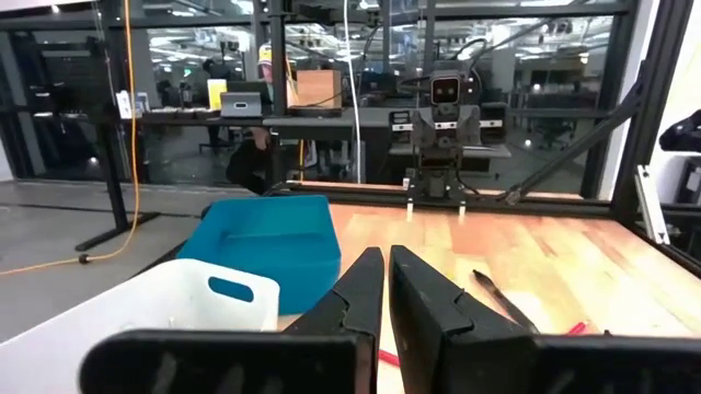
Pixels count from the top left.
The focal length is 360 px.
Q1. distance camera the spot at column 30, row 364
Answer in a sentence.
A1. That's 0.25m.

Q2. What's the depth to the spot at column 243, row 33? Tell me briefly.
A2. Depth: 3.30m.

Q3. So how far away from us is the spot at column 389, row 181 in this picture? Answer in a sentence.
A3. It's 1.15m away.

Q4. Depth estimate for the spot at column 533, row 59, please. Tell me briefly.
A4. Close to 3.19m.

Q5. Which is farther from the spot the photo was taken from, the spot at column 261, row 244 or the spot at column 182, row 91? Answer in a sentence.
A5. It's the spot at column 182, row 91.

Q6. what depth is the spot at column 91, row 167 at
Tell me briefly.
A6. About 3.73m from the camera.

